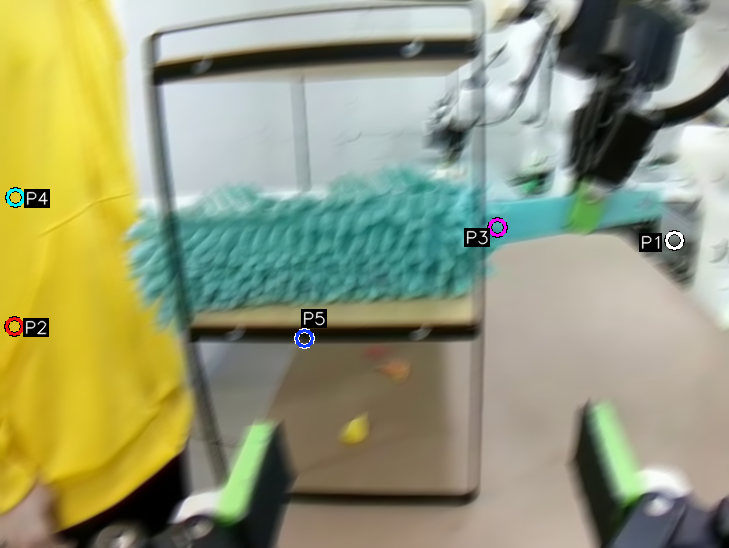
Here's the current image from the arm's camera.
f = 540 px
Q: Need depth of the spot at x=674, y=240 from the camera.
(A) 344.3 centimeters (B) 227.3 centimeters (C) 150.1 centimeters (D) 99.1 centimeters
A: A
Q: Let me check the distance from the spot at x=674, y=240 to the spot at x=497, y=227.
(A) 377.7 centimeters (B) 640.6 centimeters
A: A
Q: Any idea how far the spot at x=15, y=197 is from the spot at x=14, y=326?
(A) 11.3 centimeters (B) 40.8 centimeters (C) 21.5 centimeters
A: A
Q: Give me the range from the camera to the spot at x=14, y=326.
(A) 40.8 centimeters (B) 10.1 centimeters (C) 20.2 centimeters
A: A
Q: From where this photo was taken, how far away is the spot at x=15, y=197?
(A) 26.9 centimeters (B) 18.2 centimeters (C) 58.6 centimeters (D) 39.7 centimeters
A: D
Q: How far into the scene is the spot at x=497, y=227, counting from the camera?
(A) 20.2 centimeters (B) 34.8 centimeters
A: B
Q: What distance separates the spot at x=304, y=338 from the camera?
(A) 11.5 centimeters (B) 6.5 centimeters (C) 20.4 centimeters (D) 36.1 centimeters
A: D
